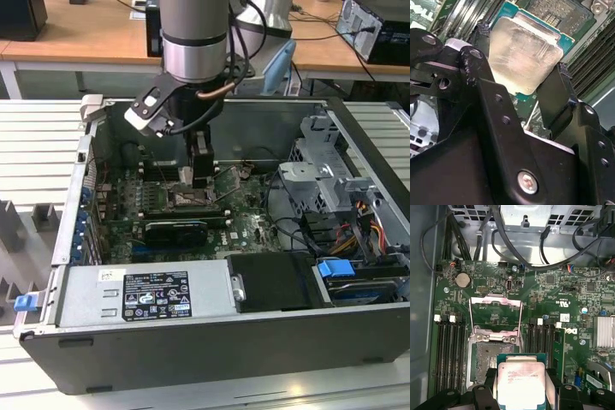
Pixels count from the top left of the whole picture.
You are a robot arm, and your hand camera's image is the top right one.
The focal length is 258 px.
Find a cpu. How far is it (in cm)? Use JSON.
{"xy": [524, 56], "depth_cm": 14.5}
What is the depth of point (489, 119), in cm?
7.5
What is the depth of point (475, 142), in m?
0.07
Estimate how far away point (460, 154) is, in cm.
6.8
